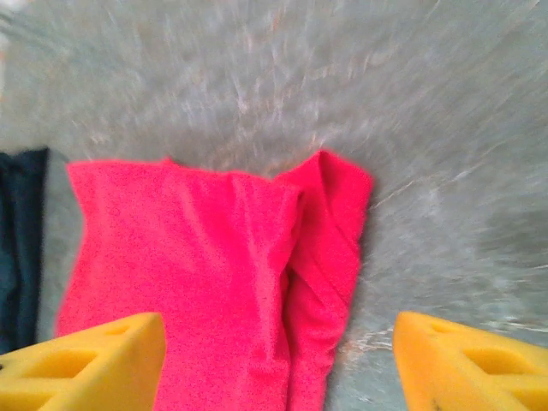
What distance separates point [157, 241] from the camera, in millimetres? 191
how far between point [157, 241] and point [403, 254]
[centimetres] 13.1
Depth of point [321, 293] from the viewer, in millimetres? 148
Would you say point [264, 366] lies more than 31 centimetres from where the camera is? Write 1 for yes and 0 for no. 0
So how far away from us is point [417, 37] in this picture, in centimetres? 15.3
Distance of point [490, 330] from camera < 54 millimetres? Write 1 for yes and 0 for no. 0
